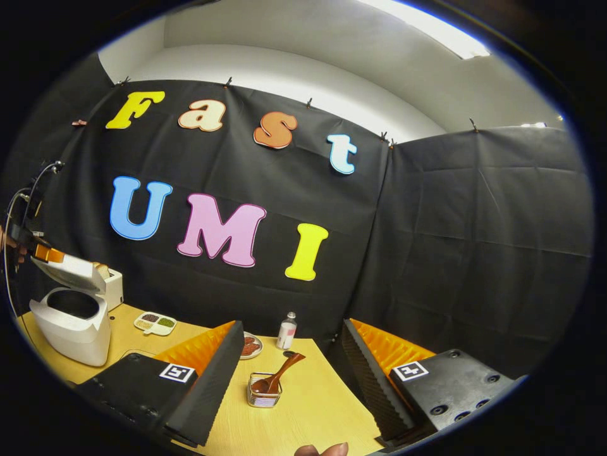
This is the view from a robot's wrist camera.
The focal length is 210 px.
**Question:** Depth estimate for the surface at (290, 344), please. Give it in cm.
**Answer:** 67.5 cm.

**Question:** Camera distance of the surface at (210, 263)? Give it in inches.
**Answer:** 32.2 in from the camera.

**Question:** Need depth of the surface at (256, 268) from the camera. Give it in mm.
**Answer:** I'd say 887 mm.

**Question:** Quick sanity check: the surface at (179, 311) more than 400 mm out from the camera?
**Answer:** yes

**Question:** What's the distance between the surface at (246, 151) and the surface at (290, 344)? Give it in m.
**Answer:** Close to 0.988 m.

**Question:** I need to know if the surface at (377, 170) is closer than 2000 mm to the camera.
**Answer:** yes

